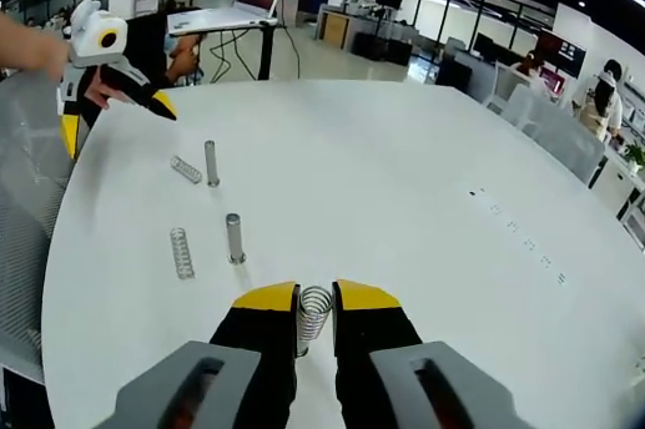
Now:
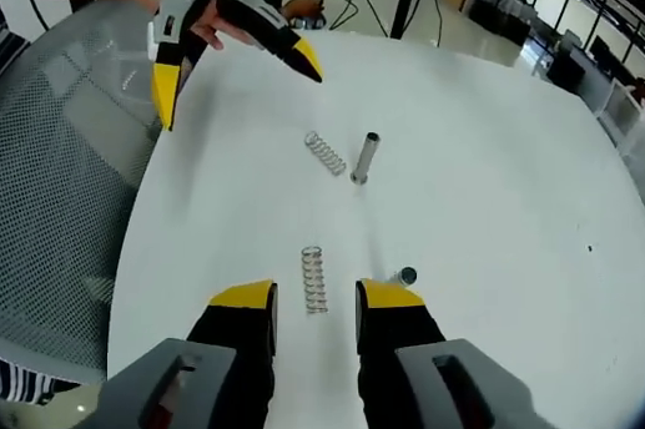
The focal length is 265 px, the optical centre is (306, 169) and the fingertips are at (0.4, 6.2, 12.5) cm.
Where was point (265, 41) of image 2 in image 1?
[134, 97]
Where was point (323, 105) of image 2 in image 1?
[186, 138]
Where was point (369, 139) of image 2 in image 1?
[206, 145]
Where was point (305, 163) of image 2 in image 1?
[172, 181]
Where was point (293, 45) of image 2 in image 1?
[153, 95]
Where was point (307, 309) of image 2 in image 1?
[179, 276]
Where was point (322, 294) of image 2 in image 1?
[187, 264]
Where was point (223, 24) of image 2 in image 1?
[106, 88]
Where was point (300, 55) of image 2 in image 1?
[157, 102]
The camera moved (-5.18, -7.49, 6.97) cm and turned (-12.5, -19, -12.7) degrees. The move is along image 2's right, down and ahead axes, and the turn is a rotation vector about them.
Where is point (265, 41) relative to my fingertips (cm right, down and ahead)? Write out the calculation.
Same point in image 1: (134, 97)
Lens distortion: too large to triangulate
Depth ≈ 24.2 cm
Right of the camera ≈ -4.1 cm
Down from the camera ≈ -12.8 cm
Offset = (right, down, depth) − fingertips = (-4.1, -12.8, 24.2) − (0.4, 6.2, 12.5) = (-4.5, -19.0, 11.7) cm
Would closing now pinch that exact spot? no
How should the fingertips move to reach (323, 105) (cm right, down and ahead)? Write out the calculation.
Same point in image 1: (186, 138)
Lens distortion: small
Corrected for the turn = (186, 138) rotated by (12.5, 19, 12.7) degrees = (292, 66)
Parallax in y = 66 − 105 = -39 px
Pixels from centre = 66 − 169 = -103 px
Depth = (focal length × move down − pixels from centre × move ahead) / parallax = (265 × (-7.49) − (-103) × 6.97) / (-39) = (-1984.85 − (-717.91)) / (-39) = -1266.94 / (-39) = 32.5 cm
Right of the camera ≈ 2.2 cm
Down from the camera ≈ -8.0 cm
Offset = (right, down, depth) − fingertips = (2.2, -8.0, 32.5) − (0.4, 6.2, 12.5) = (1.8, -14.2, 20.0) cm
Would closing now pinch that exact spot? no
